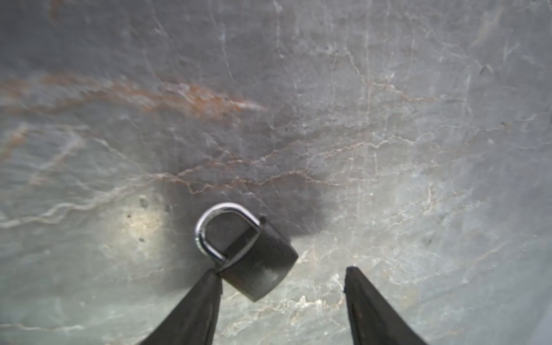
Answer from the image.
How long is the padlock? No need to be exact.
approximately 0.05 m
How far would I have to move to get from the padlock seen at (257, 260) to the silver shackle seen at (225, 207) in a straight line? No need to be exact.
approximately 0.03 m
